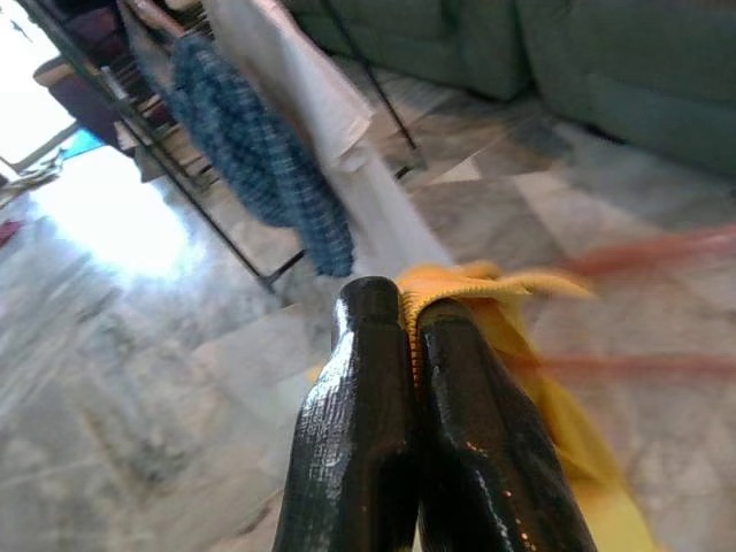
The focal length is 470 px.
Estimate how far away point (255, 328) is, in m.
1.17
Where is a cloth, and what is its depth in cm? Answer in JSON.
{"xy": [254, 148], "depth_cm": 57.6}
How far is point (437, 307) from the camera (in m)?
0.08
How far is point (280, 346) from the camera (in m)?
1.11
